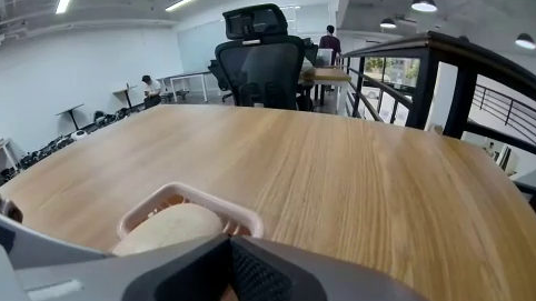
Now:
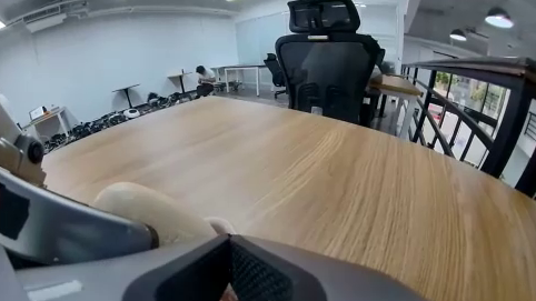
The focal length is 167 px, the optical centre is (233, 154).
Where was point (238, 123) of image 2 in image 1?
[188, 124]
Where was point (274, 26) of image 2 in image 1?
[214, 32]
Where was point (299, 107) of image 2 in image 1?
[243, 104]
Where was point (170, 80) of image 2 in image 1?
[116, 96]
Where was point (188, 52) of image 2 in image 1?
[131, 65]
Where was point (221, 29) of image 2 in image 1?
[163, 39]
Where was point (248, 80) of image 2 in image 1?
[195, 88]
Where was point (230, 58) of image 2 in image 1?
[174, 67]
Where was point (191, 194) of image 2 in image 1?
[157, 179]
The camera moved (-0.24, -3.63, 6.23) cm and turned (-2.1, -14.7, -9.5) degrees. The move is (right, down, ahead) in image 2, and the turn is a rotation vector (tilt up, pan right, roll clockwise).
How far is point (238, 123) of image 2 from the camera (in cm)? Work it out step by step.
Match in image 1: (188, 124)
Lens distortion: small
Without the rotation = (188, 124) rotated by (2.1, 14.7, 9.5) degrees = (237, 115)
Parallax in y = 115 − 123 = -8 px, too small to triangulate
Estimated depth ≈ 40.2 cm
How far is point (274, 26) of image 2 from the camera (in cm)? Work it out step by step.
Match in image 1: (214, 32)
Lens distortion: too large to triangulate
Estimated depth ≈ 423.8 cm
